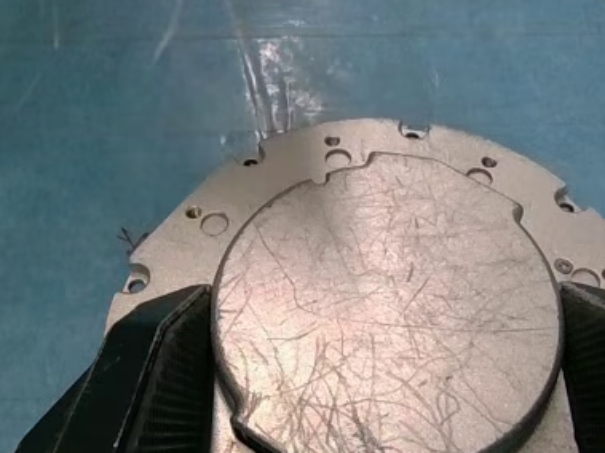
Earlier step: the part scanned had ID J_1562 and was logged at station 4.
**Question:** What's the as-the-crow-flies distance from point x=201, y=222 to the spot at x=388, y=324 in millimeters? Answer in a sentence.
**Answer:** They're about 41 millimetres apart.

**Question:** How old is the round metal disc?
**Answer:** Can't tell from the photo.

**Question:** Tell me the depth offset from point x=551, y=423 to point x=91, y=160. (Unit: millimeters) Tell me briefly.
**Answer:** 79 millimetres more distance.

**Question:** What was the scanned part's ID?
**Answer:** J_1562

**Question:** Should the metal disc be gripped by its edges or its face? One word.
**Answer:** Edges

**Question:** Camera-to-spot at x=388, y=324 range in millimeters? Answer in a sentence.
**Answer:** I'd estimate 94 millimetres.

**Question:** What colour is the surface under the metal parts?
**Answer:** The surface is blue.

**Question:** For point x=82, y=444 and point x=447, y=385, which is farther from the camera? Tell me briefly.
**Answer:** Point x=447, y=385, by depth.

